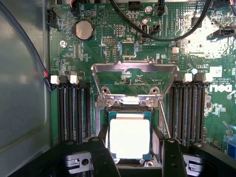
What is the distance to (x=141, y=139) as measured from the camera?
0.476ft

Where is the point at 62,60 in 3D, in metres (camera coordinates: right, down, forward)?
(-0.064, -0.034, 0.166)

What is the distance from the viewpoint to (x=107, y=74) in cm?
16.5

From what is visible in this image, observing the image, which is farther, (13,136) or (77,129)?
(77,129)

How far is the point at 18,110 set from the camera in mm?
121

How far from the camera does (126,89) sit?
16.5cm

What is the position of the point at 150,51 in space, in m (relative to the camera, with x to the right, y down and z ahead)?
(0.036, -0.044, 0.161)

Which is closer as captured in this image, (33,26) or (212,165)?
(212,165)

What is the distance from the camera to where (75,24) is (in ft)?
0.518

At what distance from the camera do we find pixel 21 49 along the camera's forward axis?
125mm

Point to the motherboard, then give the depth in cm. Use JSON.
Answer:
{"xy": [91, 51], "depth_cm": 16.4}

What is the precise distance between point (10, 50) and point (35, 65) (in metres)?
0.033

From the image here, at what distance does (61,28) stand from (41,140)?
0.413 feet

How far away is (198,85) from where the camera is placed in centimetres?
14.8

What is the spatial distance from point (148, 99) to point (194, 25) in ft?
0.297

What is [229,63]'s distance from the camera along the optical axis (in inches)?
6.24

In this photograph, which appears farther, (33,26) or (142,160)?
(142,160)

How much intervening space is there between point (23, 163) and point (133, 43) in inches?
6.24
